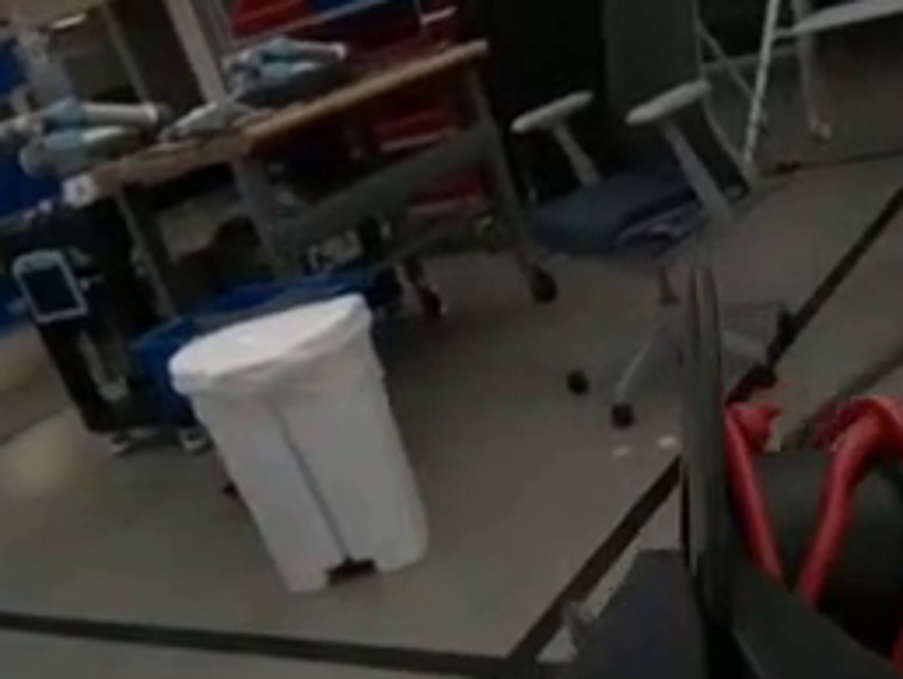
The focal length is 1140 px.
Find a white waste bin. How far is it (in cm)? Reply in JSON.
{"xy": [281, 379], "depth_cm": 241.2}
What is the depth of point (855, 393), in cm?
282.5
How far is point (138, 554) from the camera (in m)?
3.196
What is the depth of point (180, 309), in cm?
351.1
